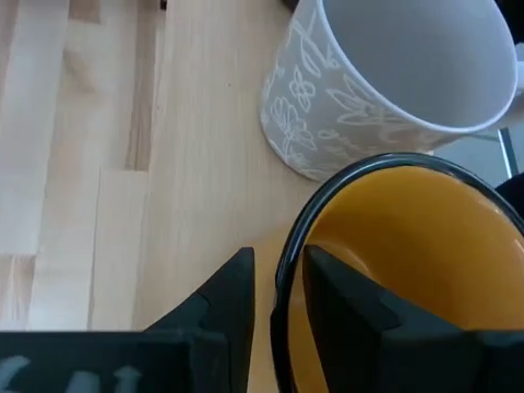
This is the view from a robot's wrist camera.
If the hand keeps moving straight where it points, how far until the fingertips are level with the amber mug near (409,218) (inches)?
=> 1.1 in.
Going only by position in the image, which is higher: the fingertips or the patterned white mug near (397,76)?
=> The patterned white mug near (397,76).
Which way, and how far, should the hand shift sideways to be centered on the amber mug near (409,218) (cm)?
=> Right 5.3 cm.
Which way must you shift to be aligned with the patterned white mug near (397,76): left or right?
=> Right.
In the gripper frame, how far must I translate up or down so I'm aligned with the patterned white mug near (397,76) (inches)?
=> Up 2.1 in.
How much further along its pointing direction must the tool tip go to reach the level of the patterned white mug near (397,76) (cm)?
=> 10.8 cm.
